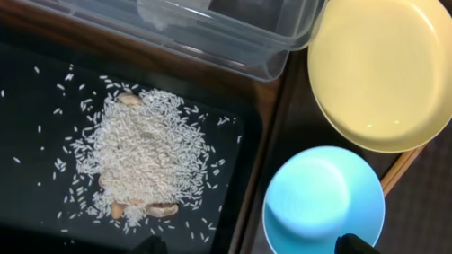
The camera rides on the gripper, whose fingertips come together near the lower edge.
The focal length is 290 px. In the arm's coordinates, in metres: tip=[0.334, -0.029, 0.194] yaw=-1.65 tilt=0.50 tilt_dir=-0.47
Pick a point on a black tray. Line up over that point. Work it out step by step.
Black tray: pixel (14, 242)
Where the gripper would land: (206, 181)
Gap right in the image ≈ -0.171 m
Gap up in the image ≈ -0.055 m
Image right, in the arm's axes = (cos(yaw), sin(yaw)) = (cos(-1.65), sin(-1.65)) = (-0.079, -0.997)
Image up, in the arm's axes = (-sin(yaw), cos(yaw)) = (0.997, -0.079)
Move = gap right × image right + gap up × image up = -0.171 × (-0.079, -0.997) + (-0.055) × (0.997, -0.079) = (-0.041, 0.175) m
Goal = tip + move = (0.334, -0.029) + (-0.041, 0.175) = (0.293, 0.146) m
Length of the move = √((-0.041)² + 0.175²) = 0.180 m
Lined up to begin with (within 0.02 m)? 0.180 ≥ 0.02, so no
